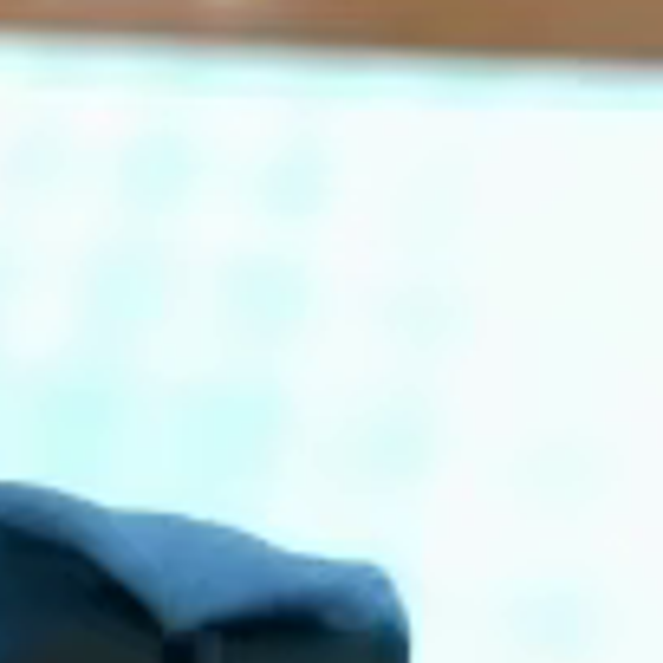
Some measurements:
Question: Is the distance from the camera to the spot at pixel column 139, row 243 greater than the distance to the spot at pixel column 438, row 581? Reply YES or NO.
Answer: YES

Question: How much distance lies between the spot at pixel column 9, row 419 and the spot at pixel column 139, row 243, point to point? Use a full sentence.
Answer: The 3D distance between the spot at pixel column 9, row 419 and the spot at pixel column 139, row 243 comes to 12.0 cm.

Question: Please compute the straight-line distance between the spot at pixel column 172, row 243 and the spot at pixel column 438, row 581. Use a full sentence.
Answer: The spot at pixel column 172, row 243 and the spot at pixel column 438, row 581 sit about 23.4 cm from each other.

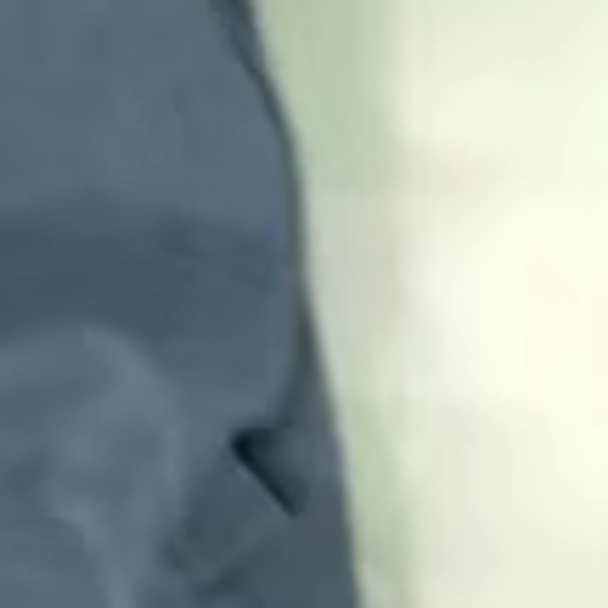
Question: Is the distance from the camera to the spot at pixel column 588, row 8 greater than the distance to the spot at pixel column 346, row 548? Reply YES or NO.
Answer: NO

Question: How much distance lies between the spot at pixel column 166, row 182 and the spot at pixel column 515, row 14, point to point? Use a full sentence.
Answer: The 3D distance between the spot at pixel column 166, row 182 and the spot at pixel column 515, row 14 comes to 7.4 cm.

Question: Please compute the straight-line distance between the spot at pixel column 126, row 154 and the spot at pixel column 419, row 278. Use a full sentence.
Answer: The spot at pixel column 126, row 154 and the spot at pixel column 419, row 278 sit about 6.0 cm from each other.

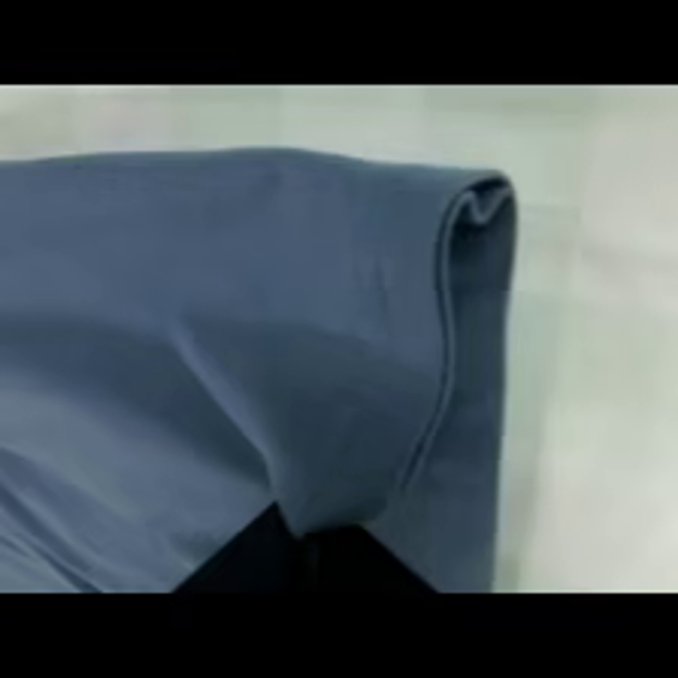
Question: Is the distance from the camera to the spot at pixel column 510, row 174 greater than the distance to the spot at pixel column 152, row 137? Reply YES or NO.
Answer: NO

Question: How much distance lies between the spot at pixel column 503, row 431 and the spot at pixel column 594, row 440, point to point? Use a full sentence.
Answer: The 3D distance between the spot at pixel column 503, row 431 and the spot at pixel column 594, row 440 comes to 2.4 cm.

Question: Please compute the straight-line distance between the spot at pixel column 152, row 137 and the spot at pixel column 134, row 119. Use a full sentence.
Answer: The spot at pixel column 152, row 137 and the spot at pixel column 134, row 119 sit about 0.9 cm from each other.

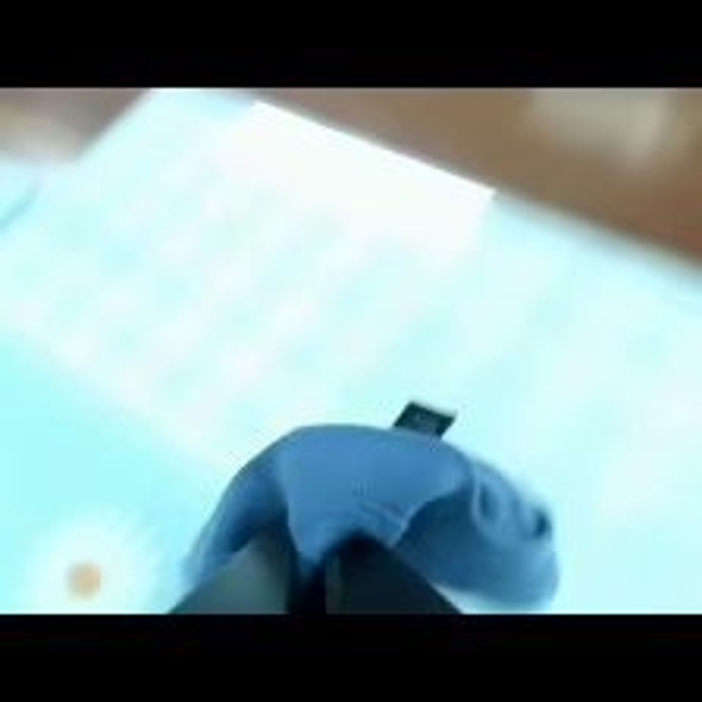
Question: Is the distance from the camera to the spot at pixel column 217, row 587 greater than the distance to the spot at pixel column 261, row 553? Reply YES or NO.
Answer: NO

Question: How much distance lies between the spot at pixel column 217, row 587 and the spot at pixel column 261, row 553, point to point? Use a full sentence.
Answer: The 3D distance between the spot at pixel column 217, row 587 and the spot at pixel column 261, row 553 comes to 2.3 cm.

